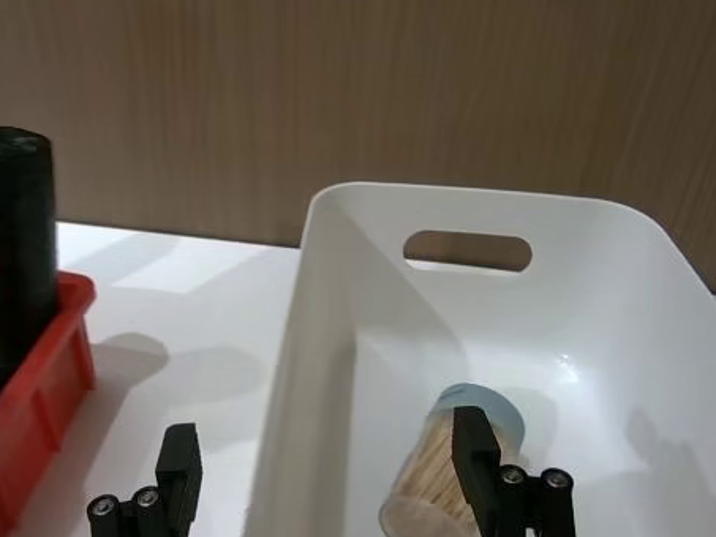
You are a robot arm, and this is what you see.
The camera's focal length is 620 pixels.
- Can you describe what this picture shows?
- A gripper's two black fingers are over a white surface and a white bin holding a clear container of thin wooden sticks, with part of a red container and a black cylinder at the left.
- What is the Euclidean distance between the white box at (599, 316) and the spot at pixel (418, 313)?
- 0.111 m.
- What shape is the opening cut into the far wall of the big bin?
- It is a long slot with rounded ends.
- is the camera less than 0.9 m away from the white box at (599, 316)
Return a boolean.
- True
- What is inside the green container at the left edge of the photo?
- That container is red, not green.
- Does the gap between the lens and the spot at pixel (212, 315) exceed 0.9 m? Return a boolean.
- False
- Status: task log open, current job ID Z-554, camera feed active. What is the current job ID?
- The current job ID is Z-554.
